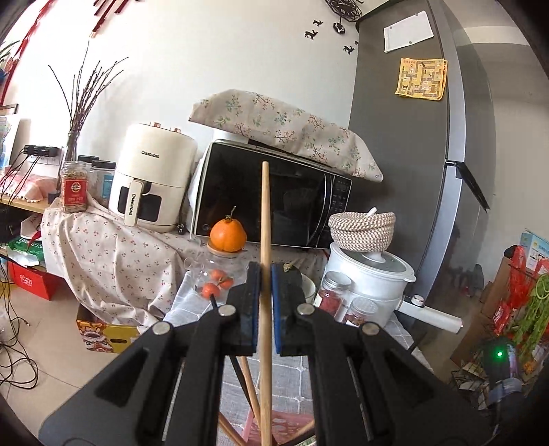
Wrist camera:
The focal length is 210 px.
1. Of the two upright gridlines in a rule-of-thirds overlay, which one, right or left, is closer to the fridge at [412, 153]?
Right.
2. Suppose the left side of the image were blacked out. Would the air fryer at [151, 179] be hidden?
Yes.
